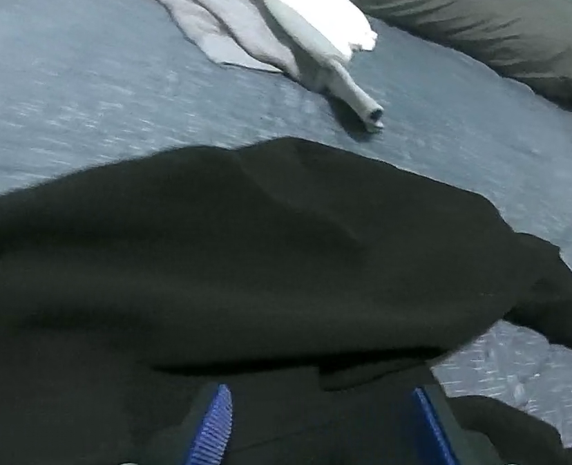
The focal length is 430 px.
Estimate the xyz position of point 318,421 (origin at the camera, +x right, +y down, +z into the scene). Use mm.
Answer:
(14, 89, 186)

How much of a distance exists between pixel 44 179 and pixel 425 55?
0.68 m

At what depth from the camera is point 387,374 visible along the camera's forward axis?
0.22 m

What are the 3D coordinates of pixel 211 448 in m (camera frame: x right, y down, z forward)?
(-0.018, 0.050, 0.089)

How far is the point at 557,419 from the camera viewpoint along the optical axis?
0.843ft

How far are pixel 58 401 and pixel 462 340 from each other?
0.23m

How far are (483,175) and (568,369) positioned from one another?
0.25 metres

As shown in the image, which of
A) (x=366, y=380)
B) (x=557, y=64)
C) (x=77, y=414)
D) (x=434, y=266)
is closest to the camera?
(x=77, y=414)

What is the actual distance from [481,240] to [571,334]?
136 mm

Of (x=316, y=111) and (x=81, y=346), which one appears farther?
(x=316, y=111)

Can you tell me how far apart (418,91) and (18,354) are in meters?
0.58

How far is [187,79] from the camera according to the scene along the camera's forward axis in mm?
381

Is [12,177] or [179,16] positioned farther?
[179,16]

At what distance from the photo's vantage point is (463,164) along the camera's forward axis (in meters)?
0.46

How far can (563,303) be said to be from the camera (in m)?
0.30

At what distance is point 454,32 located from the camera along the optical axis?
75.6 centimetres

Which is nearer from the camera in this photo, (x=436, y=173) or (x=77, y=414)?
(x=77, y=414)

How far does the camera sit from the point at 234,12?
0.47 m

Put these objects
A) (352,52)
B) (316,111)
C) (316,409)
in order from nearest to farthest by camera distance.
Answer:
(316,409), (316,111), (352,52)

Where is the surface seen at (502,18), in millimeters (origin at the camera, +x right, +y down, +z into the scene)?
(447, -473, 738)

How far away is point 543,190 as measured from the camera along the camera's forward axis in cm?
50.9

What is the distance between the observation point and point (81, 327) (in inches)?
6.67

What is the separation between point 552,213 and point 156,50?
51.2 cm
